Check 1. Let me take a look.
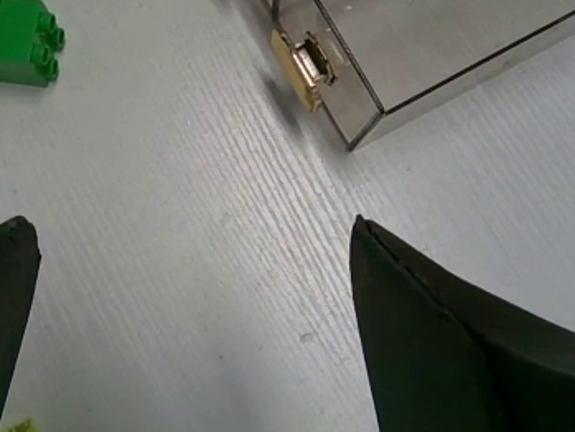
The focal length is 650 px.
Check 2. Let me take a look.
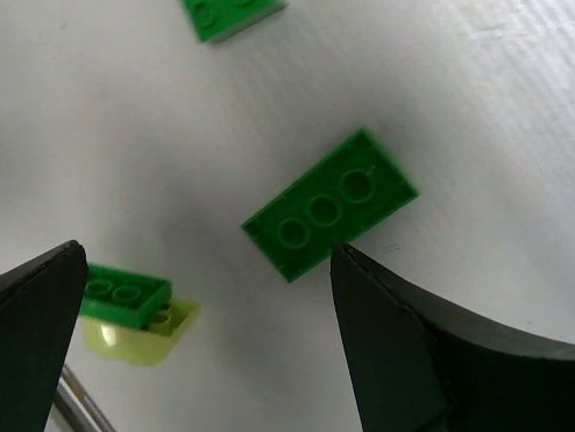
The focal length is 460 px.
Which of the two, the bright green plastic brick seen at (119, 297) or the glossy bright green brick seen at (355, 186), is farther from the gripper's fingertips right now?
The bright green plastic brick.
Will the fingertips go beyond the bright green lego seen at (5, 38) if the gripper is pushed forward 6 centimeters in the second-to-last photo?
No.
